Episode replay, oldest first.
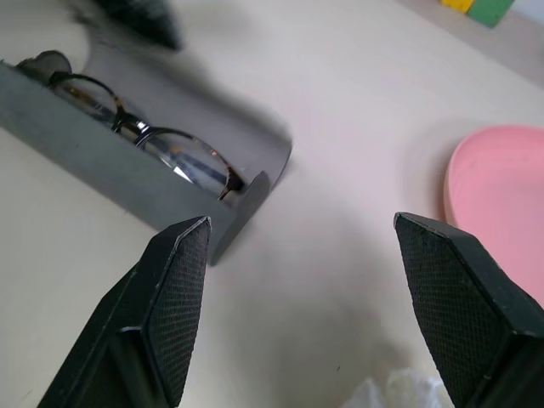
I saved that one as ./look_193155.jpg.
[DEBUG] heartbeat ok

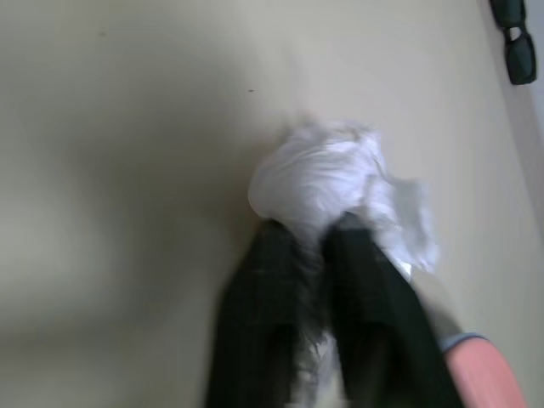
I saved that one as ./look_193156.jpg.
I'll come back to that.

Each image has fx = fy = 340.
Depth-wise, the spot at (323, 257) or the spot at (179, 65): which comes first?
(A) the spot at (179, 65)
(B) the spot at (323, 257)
(B) the spot at (323, 257)
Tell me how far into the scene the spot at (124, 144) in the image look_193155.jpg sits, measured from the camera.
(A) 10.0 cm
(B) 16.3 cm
(B) 16.3 cm
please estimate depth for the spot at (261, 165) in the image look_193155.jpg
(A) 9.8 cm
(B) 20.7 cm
(B) 20.7 cm
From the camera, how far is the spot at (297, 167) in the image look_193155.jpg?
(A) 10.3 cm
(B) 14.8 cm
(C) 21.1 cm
(C) 21.1 cm
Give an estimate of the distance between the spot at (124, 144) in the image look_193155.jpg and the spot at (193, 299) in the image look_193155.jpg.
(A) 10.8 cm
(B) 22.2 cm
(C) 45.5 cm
(A) 10.8 cm
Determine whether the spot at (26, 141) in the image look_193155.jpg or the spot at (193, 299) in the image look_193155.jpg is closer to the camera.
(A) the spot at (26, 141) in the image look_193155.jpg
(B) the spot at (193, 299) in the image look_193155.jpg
(B) the spot at (193, 299) in the image look_193155.jpg
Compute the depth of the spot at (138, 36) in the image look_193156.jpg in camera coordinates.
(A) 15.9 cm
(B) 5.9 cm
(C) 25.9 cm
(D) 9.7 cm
(D) 9.7 cm
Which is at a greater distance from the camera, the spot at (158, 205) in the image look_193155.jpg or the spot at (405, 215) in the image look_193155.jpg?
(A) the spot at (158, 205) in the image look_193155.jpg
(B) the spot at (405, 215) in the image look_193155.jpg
(A) the spot at (158, 205) in the image look_193155.jpg
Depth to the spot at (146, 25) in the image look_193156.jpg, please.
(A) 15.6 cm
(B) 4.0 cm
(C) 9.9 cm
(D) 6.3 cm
(C) 9.9 cm
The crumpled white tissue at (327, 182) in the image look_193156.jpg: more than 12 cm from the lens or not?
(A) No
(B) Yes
(A) No
